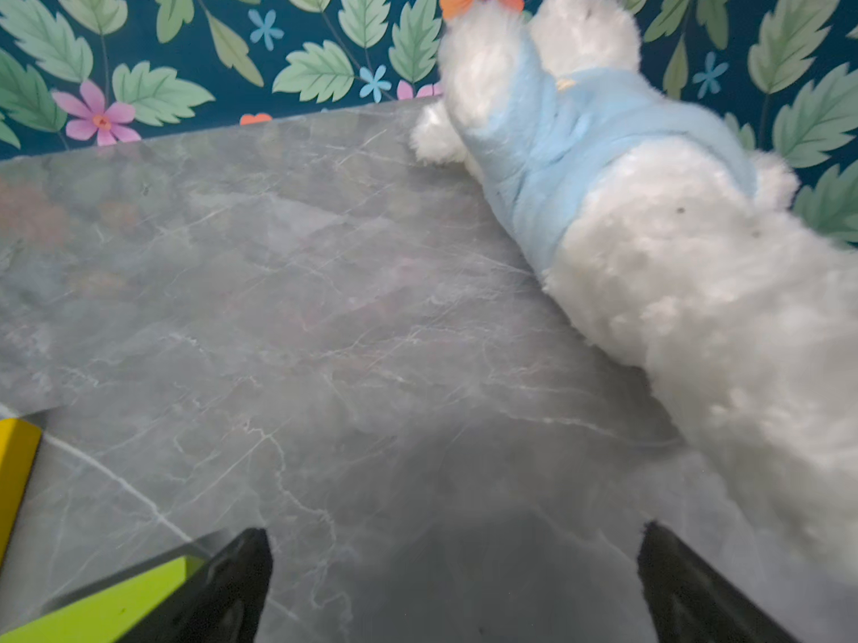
(1) Which way to the plush bear at 799,344 from the tool tip, left or right?
Solution: right
(2) Compute the distance along the gripper's forward axis from the finger tips to the plush bear at 799,344.
Solution: 21 mm
